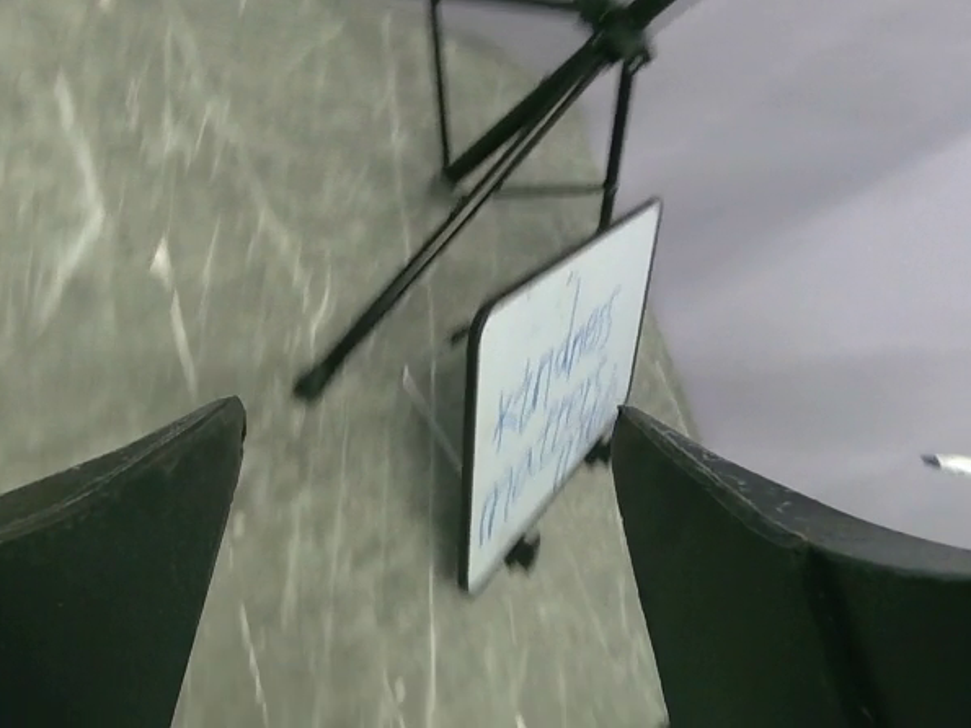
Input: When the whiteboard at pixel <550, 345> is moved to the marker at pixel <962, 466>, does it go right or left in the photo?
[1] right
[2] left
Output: 1
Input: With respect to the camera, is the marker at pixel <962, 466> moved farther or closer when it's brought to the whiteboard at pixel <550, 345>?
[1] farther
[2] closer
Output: 1
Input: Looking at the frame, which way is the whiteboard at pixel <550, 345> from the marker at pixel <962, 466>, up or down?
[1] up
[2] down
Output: 1
